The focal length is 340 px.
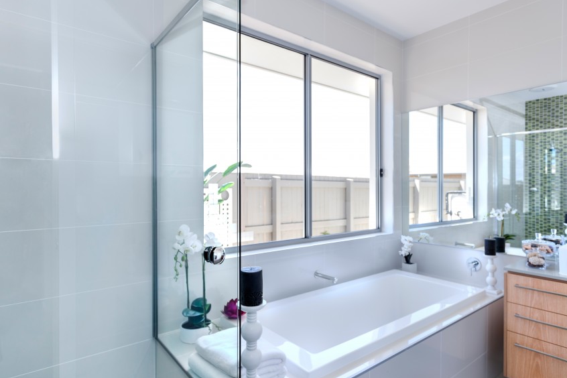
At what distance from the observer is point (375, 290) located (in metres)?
2.68

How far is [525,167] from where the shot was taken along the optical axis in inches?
94.5

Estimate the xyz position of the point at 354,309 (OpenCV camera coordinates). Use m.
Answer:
(0.53, 0.90, 2.51)

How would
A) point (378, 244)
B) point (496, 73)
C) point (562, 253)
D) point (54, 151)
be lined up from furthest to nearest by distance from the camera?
1. point (378, 244)
2. point (496, 73)
3. point (562, 253)
4. point (54, 151)

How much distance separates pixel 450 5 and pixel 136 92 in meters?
2.44

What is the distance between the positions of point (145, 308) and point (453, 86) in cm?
278

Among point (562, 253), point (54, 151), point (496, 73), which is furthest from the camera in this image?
point (496, 73)

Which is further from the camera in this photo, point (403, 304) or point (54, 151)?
point (403, 304)

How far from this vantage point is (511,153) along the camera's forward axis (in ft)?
8.11

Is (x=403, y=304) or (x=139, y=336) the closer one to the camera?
(x=139, y=336)

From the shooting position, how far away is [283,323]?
2123 mm

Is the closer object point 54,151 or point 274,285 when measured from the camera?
point 54,151

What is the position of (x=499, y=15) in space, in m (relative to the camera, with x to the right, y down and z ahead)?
(1.62, -1.30, 2.49)

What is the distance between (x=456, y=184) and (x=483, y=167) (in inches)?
10.9

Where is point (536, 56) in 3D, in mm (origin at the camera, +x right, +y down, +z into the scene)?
(1760, -918, 2295)

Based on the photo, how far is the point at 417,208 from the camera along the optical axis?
3107mm

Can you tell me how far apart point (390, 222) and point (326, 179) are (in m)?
0.73

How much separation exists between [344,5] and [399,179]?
1562 mm

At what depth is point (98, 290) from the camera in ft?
3.76

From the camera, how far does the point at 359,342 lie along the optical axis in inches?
63.6

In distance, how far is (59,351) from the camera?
3.53 feet

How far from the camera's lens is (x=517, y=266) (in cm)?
213

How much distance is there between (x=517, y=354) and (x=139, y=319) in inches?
86.9
